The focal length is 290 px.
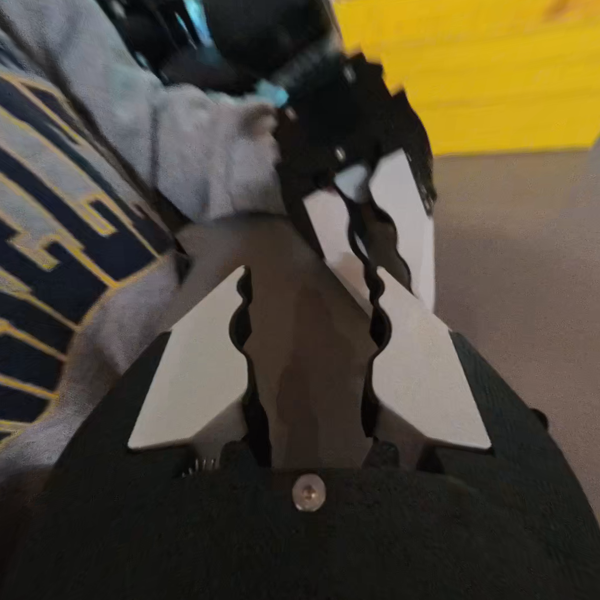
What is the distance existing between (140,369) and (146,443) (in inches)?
0.96

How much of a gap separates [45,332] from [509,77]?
385 millimetres

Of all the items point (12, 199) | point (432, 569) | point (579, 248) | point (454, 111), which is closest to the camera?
point (432, 569)

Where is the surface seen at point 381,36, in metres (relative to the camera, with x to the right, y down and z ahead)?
(0.109, -0.351, 0.368)

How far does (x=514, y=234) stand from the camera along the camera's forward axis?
0.223 meters

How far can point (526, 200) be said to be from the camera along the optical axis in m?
0.242

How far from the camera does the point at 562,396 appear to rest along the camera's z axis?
152 mm

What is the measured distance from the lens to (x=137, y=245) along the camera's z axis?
223mm

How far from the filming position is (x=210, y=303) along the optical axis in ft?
0.353

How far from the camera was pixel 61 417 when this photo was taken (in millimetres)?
173

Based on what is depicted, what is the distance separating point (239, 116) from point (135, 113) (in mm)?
98

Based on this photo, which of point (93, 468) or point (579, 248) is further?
point (579, 248)

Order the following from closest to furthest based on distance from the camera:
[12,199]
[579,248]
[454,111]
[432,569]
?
[432,569]
[12,199]
[579,248]
[454,111]

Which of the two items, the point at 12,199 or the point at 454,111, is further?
the point at 454,111

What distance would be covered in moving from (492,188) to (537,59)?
99mm

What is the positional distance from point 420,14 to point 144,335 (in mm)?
480

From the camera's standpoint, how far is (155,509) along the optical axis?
0.050m

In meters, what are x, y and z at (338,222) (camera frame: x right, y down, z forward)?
(0.024, -0.049, 0.180)

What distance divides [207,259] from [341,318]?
0.141m

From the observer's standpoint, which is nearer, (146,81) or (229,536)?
(229,536)

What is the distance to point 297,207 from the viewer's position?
0.188m

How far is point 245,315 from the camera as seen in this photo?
0.105 metres

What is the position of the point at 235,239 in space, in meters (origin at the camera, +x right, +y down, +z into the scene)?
(-0.062, -0.058, 0.278)
